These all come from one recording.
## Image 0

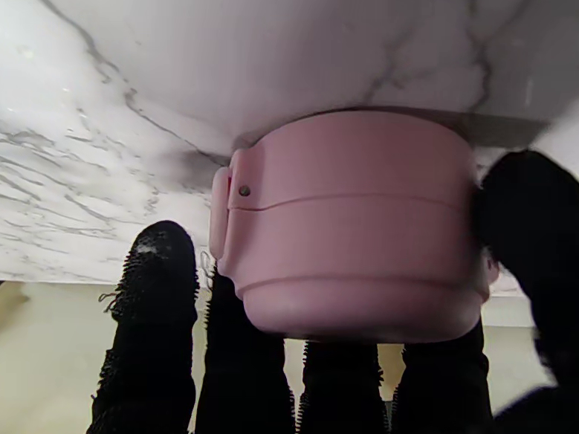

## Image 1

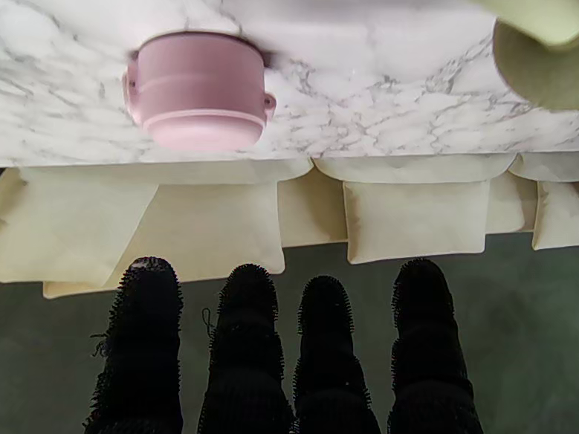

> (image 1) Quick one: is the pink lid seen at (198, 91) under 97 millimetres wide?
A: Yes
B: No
A
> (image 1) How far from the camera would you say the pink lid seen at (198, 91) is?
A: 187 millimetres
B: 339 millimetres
A
